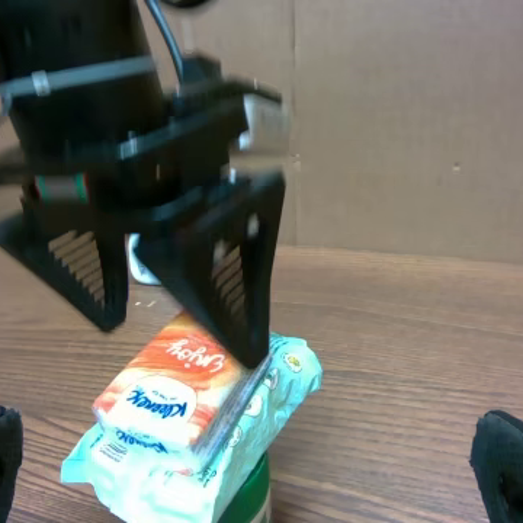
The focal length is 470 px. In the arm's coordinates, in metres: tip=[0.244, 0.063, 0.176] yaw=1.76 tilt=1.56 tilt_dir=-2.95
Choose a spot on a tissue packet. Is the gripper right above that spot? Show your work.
Tissue packet: at (148, 491)
Spot straight below the gripper: below the picture
Error right in the picture ≈ -0.042 m
Error up in the picture ≈ 0.052 m
Picture right, in the arm's axes = (cos(yaw), sin(yaw)) = (cos(1.76), sin(1.76)) = (-0.188, 0.982)
Picture up, in the arm's axes = (-sin(yaw), cos(yaw)) = (-0.982, -0.188)
Move = error right × picture right + error up × picture up = -0.042 × (-0.188, 0.982) + 0.052 × (-0.982, -0.188) = (-0.043, -0.051) m
New position = tip + move = (0.244, 0.063) + (-0.043, -0.051) = (0.201, 0.012) m
Length of the move = √((-0.043)² + (-0.051)²) = 0.067 m
Lined up (within 0.02 m)? 0.067 ≥ 0.02, so no
